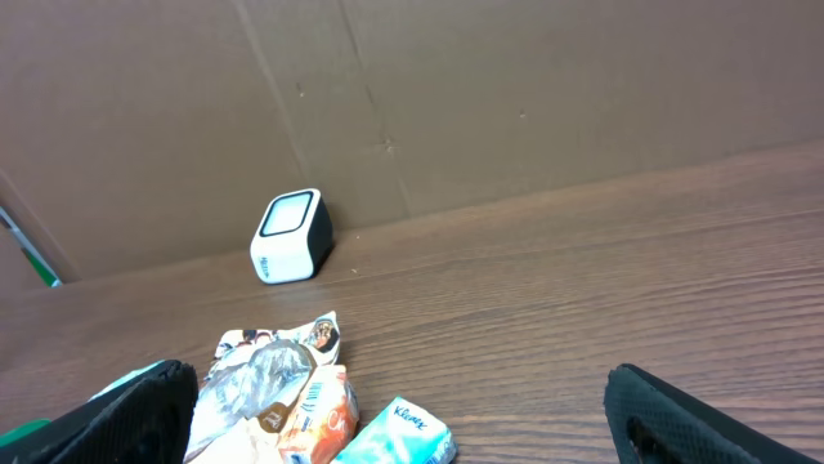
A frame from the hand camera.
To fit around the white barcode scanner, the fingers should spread 0.118 m.
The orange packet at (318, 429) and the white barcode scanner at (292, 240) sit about 0.320 m from each other.
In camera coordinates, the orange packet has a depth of 0.270 m.
